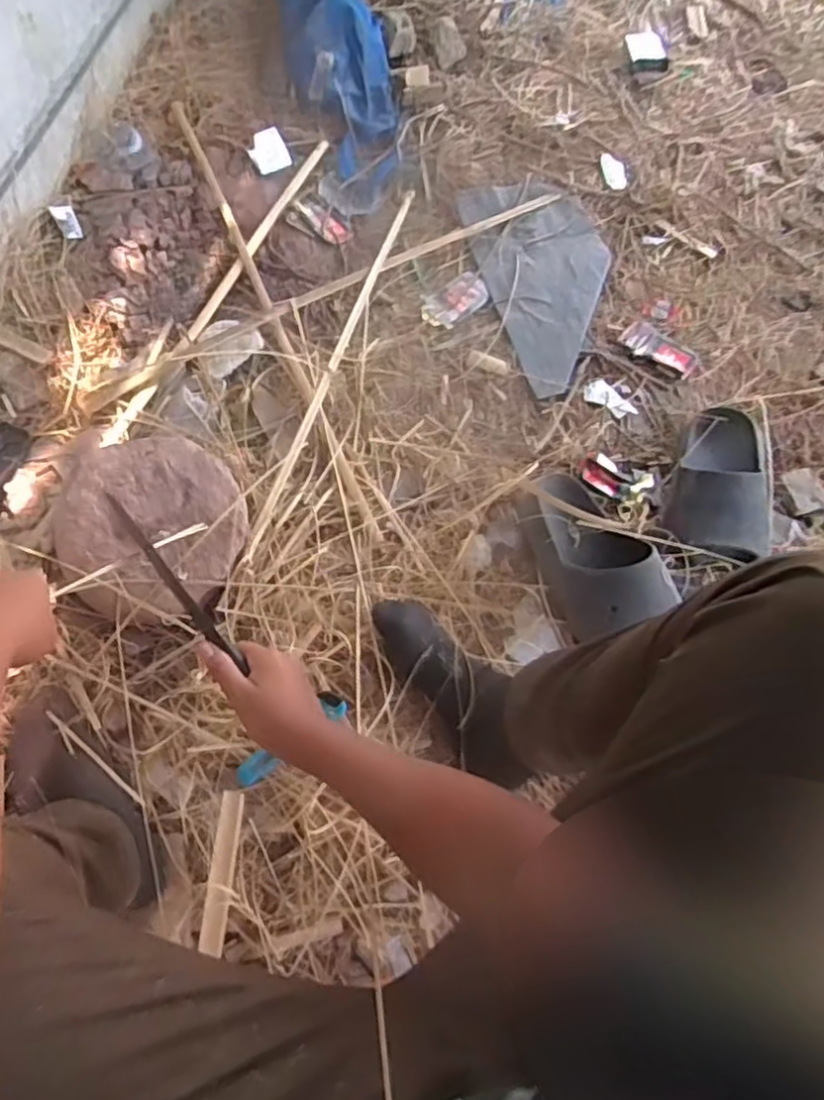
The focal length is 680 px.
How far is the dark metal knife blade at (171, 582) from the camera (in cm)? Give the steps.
Endpoints: (105, 497), (248, 674)
True span ≈ 21.9 cm
Apparent span = √((248 − 105)² + (674 − 497)²) = 228 px
Depth = focal length × true span / apparent span = 680 × 21.9 / 228 = 65.3 cm
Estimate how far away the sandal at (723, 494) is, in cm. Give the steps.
Endpoints: (722, 406), (722, 556)
True span ≈ 19.2 cm
Apparent span = 556 − 406 = 150 px
Depth = focal length × true span / apparent span = 680 × 19.2 / 150 = 87.0 cm
